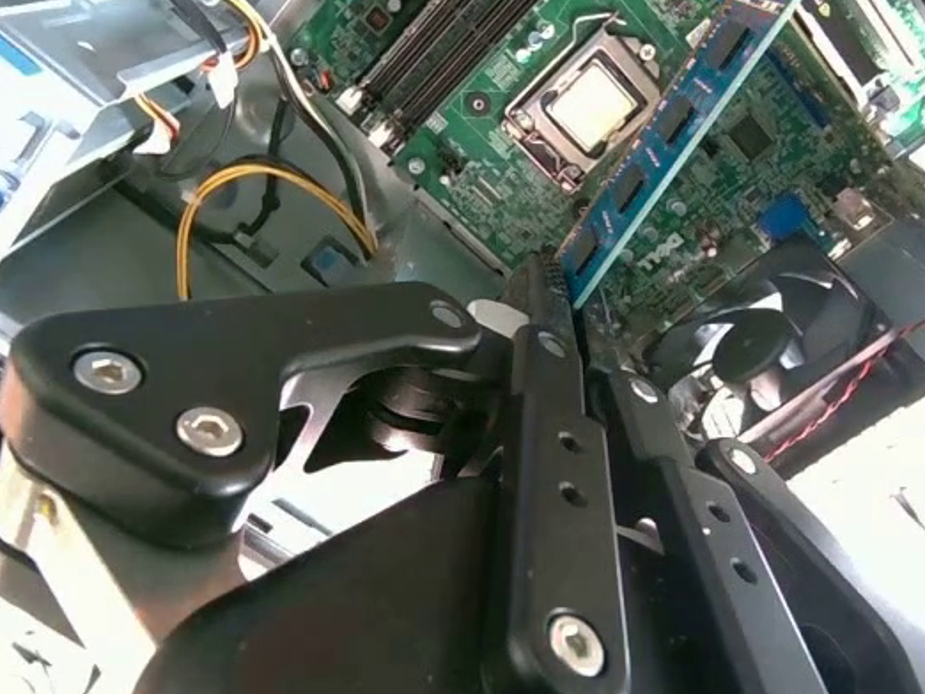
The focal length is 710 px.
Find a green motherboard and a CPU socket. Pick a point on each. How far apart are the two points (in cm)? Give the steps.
Green motherboard: pixel (796, 135), depth ≈ 34.1 cm
CPU socket: pixel (596, 96), depth ≈ 32.6 cm
Difference in the image plane ≈ 10.1 cm
Depth difference = 34.1 − 32.6 = 1.5 cm
Distance = √(difference in the image plane² + depth difference²) = √(10.1² + 1.5²) = 10.2 cm
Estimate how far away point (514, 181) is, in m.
0.35
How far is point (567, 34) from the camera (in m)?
0.32
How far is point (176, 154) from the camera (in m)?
0.35
